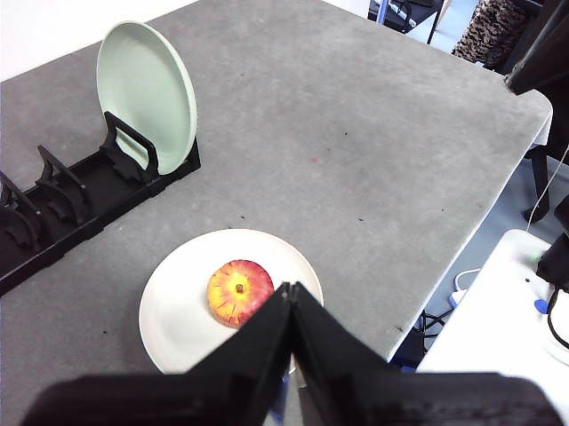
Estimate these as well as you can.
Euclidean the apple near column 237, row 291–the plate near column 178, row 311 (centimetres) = 7.0
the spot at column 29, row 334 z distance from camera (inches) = 17.4
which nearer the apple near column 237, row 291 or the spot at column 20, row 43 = apple near column 237, row 291
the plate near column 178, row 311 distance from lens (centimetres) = 45.8
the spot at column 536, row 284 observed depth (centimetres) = 51.1
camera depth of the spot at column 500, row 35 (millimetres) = 1429
